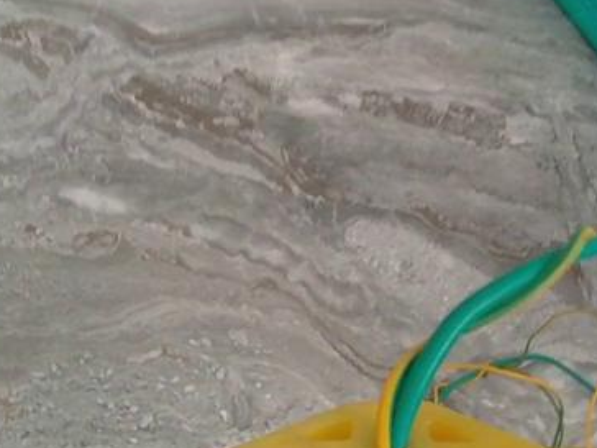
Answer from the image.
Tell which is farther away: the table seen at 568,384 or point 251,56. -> Point 251,56 is farther.
